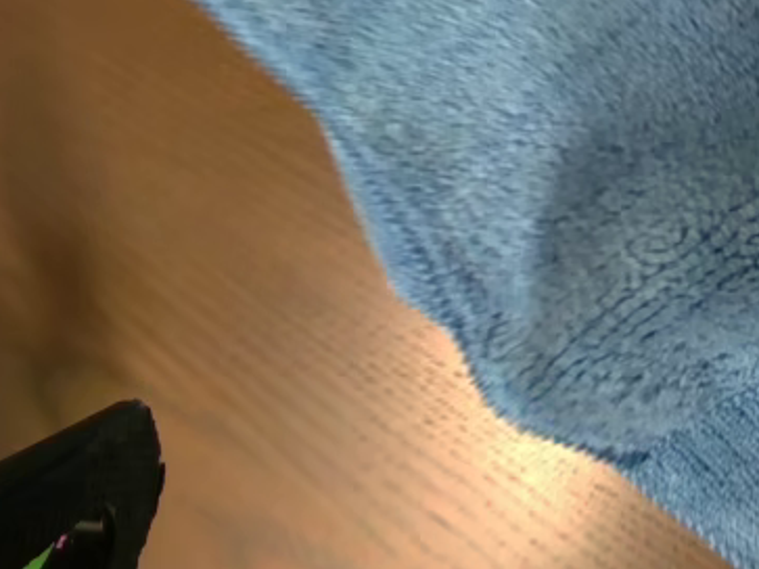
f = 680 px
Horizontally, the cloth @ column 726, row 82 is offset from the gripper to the right.
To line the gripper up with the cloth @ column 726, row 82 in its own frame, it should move 5.0 centimetres to the right and 3.8 centimetres up.
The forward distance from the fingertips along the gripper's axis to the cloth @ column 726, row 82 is 6.5 centimetres.
